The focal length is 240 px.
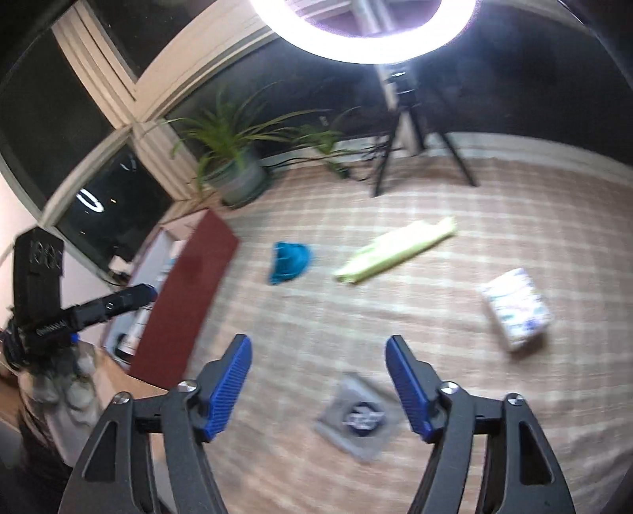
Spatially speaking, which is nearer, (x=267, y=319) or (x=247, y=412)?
(x=247, y=412)

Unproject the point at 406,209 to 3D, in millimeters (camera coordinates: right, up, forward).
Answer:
(133, 96, 338)

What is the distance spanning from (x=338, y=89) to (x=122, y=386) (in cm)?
77.6

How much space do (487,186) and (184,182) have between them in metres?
0.838

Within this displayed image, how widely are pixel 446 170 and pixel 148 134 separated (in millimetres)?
813

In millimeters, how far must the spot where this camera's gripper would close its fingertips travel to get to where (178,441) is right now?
91

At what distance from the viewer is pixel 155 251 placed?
0.446 m

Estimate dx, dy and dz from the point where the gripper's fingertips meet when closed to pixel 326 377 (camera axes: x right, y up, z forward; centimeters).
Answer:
(0.9, -7.5, 11.8)

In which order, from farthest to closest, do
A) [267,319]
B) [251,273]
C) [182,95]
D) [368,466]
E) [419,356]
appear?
1. [182,95]
2. [251,273]
3. [267,319]
4. [419,356]
5. [368,466]

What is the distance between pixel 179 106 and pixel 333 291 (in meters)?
0.679

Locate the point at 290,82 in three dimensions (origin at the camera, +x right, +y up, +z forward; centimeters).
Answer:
(-5.5, 39.8, 39.0)

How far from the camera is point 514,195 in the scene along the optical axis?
0.886 feet

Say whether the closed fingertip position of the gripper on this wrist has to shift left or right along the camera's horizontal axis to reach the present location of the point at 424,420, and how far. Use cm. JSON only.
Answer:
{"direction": "right", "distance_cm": 3.2}

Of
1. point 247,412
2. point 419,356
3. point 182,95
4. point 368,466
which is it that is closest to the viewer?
point 368,466

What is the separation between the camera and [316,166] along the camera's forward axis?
0.514m

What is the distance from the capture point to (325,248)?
14.02 inches

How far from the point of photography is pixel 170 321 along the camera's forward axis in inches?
12.12

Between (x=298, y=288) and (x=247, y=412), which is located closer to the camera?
(x=247, y=412)

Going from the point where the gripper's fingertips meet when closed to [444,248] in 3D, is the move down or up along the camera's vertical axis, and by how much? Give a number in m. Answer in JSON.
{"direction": "up", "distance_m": 0.070}

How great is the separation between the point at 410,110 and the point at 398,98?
2.4 centimetres

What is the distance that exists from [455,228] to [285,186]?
36.9 centimetres

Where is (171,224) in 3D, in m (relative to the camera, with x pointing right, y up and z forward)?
(-0.311, 0.107, 0.446)

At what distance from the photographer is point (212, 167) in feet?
1.754

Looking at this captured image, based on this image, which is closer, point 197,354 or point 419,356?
point 419,356

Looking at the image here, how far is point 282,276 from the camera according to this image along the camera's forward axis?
0.350 m

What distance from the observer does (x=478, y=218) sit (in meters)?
0.279

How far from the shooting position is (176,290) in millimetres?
322
